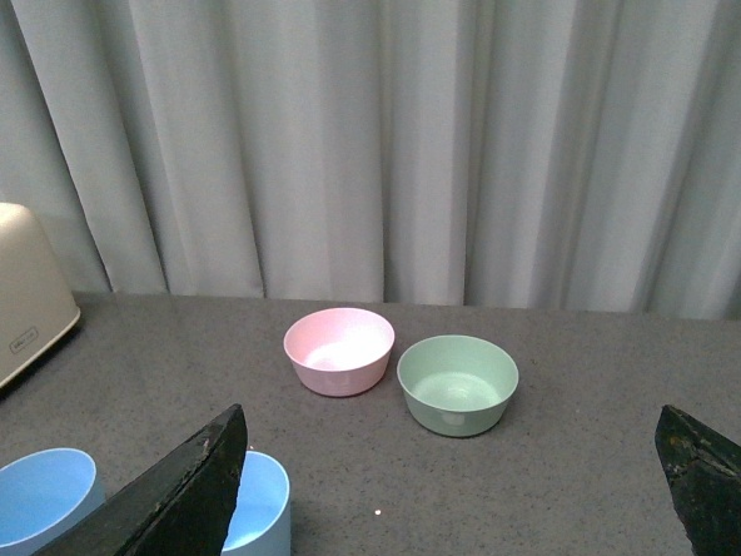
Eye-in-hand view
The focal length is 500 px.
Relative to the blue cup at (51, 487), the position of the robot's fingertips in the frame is higher.
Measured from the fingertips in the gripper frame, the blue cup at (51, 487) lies 0.261 m to the left, 0.223 m down and 0.167 m forward.
